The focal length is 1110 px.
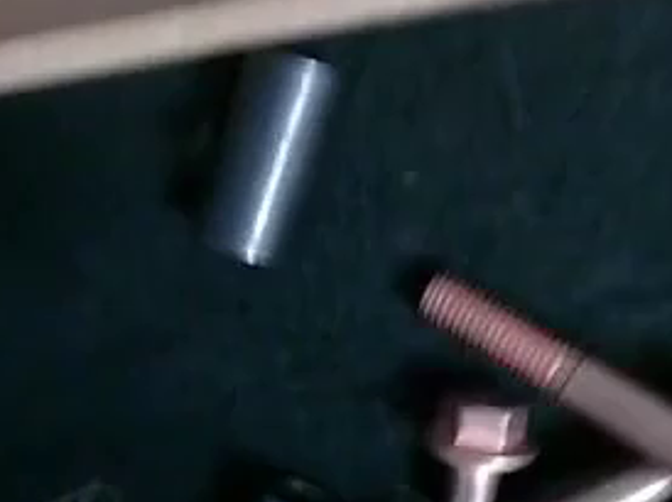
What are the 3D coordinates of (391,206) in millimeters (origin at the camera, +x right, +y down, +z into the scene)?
(10, -8, 214)

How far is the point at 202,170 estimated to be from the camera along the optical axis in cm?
21.4

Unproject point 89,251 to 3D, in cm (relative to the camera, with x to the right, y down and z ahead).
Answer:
(-4.9, 0.0, 21.9)

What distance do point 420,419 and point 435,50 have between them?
6.8 centimetres

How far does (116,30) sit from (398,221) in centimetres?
7.9

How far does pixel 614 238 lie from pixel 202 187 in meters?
0.076

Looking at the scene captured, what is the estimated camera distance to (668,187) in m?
0.209

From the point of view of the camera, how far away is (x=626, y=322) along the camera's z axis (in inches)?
8.38

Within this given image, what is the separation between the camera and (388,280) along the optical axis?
216 mm

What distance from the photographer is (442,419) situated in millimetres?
210

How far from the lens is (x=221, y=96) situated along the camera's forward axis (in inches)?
8.28

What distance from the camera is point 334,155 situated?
0.213 meters

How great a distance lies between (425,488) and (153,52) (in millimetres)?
107

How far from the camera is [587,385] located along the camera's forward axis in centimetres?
20.4

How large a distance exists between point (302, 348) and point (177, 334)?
0.084ft

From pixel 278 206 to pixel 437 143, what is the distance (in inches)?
1.30

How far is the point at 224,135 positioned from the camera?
200 mm

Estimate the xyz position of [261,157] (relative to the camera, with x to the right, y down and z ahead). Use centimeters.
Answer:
(-1.3, -1.6, 19.5)
